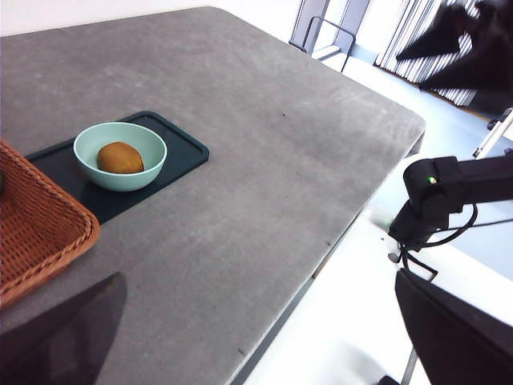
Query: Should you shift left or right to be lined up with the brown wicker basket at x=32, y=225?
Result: left
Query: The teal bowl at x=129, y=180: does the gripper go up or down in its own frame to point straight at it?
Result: down
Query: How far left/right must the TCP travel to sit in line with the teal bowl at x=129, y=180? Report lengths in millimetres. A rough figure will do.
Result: 185 mm to the left
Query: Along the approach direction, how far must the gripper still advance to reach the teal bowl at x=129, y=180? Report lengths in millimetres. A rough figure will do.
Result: 372 mm
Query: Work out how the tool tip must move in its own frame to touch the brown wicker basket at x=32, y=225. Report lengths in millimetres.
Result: 278 mm to the left / 121 mm down / 294 mm forward
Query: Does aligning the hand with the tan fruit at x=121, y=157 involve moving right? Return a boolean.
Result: false
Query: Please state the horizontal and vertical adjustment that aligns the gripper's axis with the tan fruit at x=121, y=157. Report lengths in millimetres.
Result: 199 mm to the left / 62 mm down
